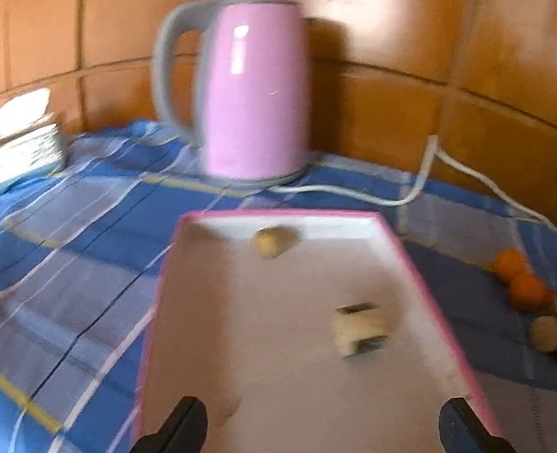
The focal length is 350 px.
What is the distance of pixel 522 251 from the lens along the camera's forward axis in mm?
376

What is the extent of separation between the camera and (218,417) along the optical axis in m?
0.176

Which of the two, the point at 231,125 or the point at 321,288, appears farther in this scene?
the point at 231,125

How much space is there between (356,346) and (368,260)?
113 mm

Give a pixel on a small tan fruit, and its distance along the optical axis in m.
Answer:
(272, 242), 0.301 m

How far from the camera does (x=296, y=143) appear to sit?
0.439 m

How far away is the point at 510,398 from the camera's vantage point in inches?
7.45

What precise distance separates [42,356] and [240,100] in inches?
12.83

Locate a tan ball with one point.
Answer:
(547, 332)

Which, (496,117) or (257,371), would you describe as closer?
(257,371)

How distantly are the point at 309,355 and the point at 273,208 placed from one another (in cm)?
20.2

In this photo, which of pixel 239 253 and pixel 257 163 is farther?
pixel 257 163

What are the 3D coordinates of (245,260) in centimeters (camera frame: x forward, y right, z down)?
(30.6, -2.9, 3.0)

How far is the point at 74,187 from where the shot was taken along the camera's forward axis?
1.553ft

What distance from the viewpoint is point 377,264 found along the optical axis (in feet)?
1.009

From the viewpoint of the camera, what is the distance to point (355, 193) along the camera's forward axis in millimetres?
432

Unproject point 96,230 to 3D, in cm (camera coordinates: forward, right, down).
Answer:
(36.4, -21.0, -0.6)

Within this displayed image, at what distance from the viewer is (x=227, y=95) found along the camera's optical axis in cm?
38.6

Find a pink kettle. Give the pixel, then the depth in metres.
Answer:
[257,92], 0.385 metres

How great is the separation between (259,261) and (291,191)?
14.6 centimetres
